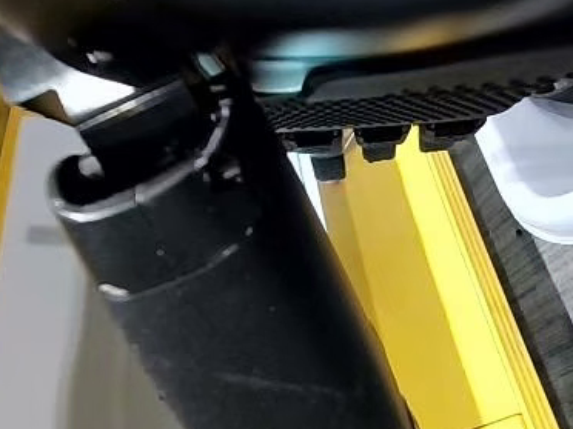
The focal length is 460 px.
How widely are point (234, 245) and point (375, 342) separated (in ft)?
0.118

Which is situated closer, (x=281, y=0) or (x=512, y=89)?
(x=281, y=0)

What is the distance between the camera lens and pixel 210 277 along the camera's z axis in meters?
0.062

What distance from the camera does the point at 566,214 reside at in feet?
0.861

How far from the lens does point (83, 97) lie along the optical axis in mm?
58

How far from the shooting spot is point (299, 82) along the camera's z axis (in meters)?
0.065

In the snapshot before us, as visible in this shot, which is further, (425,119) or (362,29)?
(425,119)

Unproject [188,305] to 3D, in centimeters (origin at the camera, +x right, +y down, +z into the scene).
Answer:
(-1.3, 1.2, 6.3)

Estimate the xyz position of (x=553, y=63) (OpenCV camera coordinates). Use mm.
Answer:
(37, -21, 63)

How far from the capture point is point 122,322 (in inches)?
2.51

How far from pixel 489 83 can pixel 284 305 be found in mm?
45

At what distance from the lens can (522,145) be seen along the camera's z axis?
0.319m

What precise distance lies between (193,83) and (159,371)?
0.132 ft

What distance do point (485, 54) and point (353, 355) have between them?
0.162ft

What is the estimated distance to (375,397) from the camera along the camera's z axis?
0.078m

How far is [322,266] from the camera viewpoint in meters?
0.069

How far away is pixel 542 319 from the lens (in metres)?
0.762

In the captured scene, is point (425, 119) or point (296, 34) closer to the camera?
point (296, 34)

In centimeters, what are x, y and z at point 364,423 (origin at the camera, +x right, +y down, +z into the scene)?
(1.3, 3.6, 7.7)

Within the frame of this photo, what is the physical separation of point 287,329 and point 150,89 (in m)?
0.036
